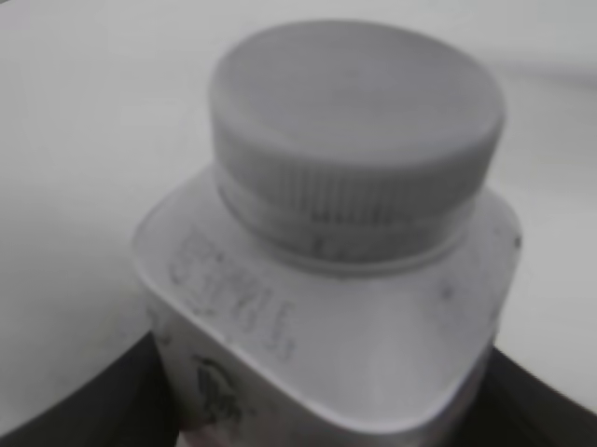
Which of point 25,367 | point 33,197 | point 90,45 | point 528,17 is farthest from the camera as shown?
point 528,17

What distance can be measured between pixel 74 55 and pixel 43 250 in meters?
0.148

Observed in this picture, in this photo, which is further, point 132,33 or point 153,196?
point 132,33

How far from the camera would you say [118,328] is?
6.18 inches

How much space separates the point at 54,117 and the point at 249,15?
0.174 m

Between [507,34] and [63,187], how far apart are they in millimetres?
366

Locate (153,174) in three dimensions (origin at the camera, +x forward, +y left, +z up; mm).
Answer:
(212, 68, 17)

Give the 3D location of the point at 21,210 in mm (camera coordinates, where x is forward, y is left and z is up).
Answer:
(186, 113, 0)

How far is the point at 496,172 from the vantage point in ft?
0.823

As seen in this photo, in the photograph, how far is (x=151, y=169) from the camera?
0.214m

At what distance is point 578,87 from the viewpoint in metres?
0.342

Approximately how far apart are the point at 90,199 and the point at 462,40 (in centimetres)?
30.8

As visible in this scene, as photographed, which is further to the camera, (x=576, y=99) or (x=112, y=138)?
(x=576, y=99)

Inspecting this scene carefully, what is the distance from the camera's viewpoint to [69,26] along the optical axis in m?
0.293

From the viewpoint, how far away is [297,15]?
35.8 centimetres

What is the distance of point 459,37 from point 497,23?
0.205 ft

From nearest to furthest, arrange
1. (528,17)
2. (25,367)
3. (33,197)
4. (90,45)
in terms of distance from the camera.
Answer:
(25,367)
(33,197)
(90,45)
(528,17)

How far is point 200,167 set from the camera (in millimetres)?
220

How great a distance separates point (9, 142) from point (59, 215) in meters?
0.054

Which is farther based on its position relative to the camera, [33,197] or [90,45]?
[90,45]

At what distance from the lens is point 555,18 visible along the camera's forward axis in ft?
1.437

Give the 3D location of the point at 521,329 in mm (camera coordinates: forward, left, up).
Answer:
(182, -87, -47)

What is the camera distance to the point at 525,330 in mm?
181
